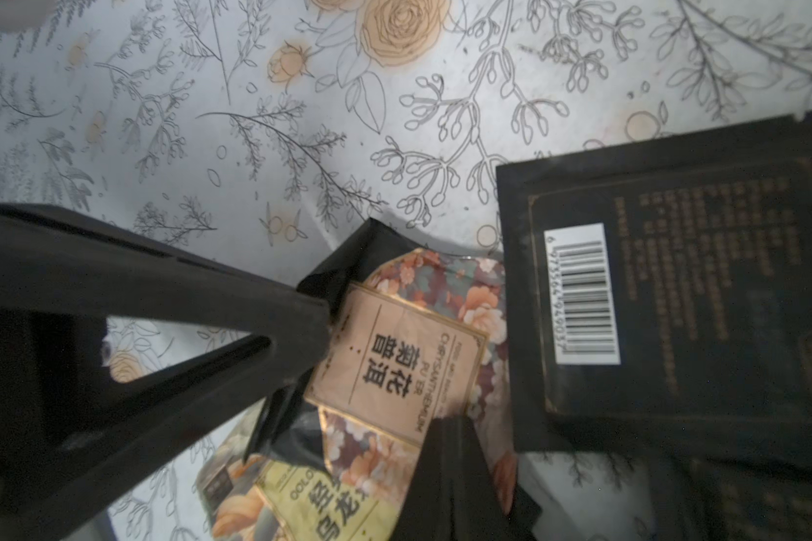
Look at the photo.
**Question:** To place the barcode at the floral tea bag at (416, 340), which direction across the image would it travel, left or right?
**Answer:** left

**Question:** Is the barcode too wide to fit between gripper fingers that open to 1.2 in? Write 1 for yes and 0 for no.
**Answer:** 0

